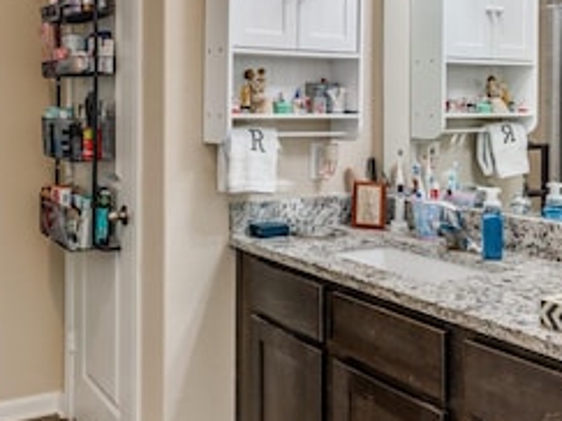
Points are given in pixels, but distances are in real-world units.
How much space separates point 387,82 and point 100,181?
1.16 metres

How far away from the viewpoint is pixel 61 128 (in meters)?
2.61

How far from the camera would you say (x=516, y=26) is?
2.28 metres

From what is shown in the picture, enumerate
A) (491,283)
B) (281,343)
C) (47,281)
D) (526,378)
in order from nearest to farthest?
(526,378) < (491,283) < (281,343) < (47,281)

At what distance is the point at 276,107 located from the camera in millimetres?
2356

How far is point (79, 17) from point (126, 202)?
2.44 feet

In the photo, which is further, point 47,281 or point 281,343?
point 47,281

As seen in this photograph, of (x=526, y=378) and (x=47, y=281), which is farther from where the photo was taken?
(x=47, y=281)

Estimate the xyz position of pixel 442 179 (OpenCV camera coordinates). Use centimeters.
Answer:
(55, -12, 253)

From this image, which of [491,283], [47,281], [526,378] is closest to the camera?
[526,378]

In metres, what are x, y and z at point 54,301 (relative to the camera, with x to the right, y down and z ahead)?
(-1.06, 0.42, 3.21)

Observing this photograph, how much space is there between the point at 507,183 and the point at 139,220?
1.22 metres

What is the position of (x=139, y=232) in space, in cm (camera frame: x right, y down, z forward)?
(-50, 7, 241)

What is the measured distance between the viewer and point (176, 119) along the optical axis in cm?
224

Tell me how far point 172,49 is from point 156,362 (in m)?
1.04

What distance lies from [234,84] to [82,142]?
677 millimetres

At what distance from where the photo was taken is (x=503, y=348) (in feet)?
5.15

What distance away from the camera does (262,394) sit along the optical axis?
2.37 m

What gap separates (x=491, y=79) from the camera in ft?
7.79

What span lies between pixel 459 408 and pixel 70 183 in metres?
1.86

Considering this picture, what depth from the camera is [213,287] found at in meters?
2.40

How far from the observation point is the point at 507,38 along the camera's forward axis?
231 centimetres
